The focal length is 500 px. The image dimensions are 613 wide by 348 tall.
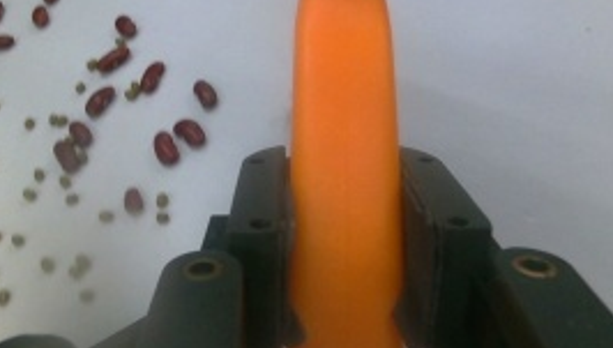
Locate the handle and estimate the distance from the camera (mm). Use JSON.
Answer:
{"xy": [342, 169], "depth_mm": 90}

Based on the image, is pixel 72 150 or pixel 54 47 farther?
pixel 54 47

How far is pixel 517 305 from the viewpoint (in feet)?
0.207

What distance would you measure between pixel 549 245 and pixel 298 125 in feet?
0.381

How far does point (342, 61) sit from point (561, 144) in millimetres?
128

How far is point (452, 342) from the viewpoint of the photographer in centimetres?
7.9

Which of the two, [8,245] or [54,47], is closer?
[8,245]

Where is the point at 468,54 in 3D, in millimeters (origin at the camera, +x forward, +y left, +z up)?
(213, -69, 51)

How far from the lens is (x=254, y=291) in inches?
3.02

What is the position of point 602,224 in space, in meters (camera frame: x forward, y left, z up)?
(0.170, -0.099, -0.017)

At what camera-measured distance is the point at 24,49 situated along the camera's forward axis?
0.803 feet

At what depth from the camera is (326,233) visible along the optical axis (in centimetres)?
8.8

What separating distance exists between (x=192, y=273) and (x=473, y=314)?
4.3cm

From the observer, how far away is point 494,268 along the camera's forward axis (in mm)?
71

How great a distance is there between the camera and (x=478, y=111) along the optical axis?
19.8cm

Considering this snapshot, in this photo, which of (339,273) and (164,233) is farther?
(164,233)

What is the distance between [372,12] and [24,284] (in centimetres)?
16.1

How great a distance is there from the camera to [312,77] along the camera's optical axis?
0.093 m
